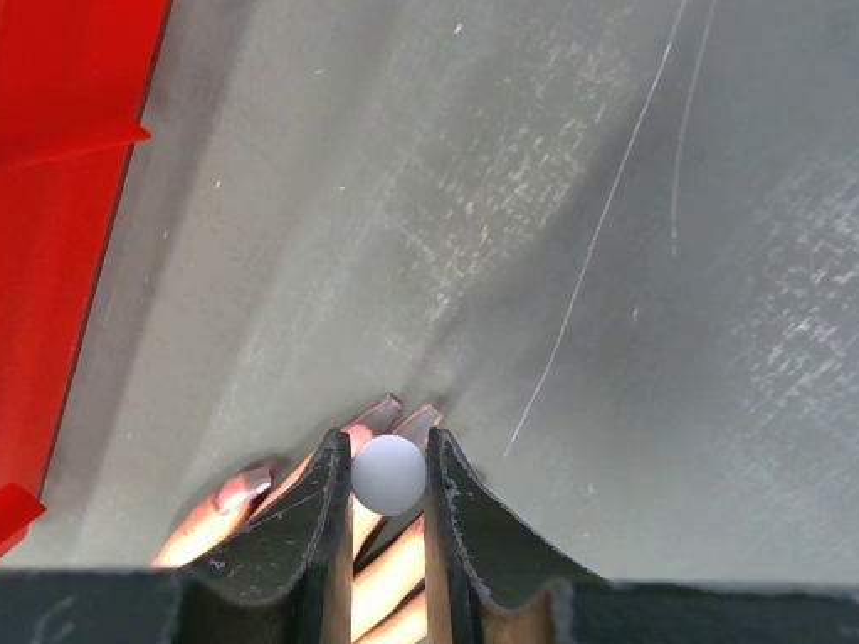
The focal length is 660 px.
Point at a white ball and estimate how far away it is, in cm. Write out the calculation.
Location: (387, 466)
Edges: (389, 436), (389, 515)
Span in the image = 515 - 436 = 79 px
True span ~ 1.6 cm
Distance from the camera = focal length * true span / span in the image = 660 * 1.6 / 79 = 13.4 cm
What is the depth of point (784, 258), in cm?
14.1
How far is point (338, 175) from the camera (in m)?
0.173
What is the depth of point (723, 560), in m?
0.177
